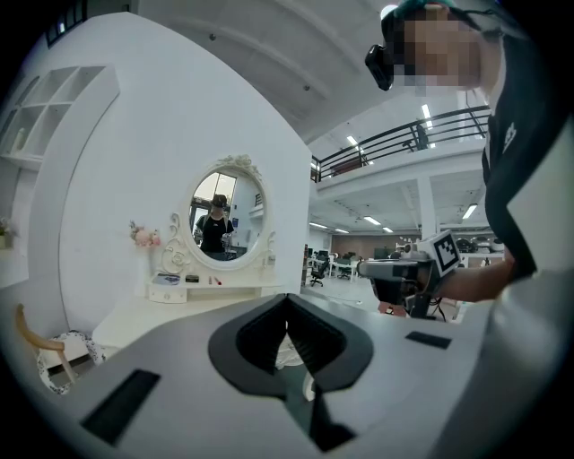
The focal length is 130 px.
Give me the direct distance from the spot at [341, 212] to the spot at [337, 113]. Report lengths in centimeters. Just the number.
325.5
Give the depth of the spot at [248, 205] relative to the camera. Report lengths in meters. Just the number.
0.872
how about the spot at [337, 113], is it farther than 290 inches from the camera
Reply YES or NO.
NO
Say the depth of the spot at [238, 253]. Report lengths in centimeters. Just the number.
81.3
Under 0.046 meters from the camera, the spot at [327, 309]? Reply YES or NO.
NO
